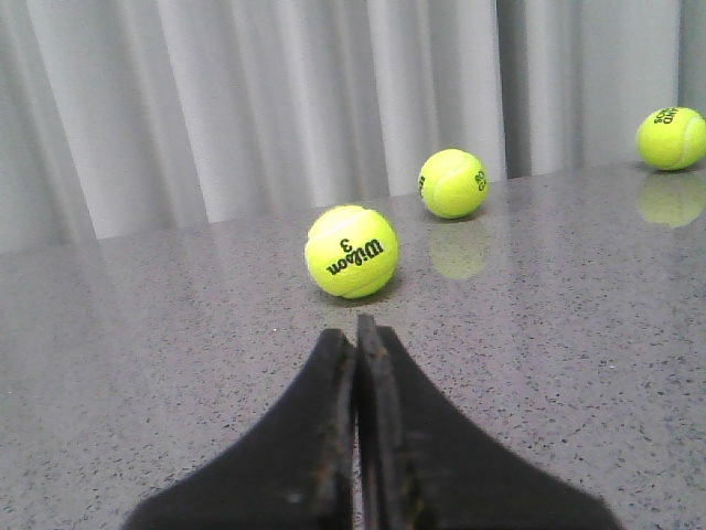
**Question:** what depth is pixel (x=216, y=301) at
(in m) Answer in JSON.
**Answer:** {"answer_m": 0.435}

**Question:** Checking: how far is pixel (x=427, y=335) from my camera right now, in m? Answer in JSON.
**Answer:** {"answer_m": 0.333}

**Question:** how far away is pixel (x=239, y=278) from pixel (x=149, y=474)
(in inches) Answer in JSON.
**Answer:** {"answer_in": 9.3}

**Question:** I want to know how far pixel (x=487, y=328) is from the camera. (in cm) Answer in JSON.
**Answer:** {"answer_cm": 32.9}

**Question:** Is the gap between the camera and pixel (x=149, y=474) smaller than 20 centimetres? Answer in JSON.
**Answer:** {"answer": false}

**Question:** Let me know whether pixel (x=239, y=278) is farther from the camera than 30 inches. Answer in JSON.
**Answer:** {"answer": false}

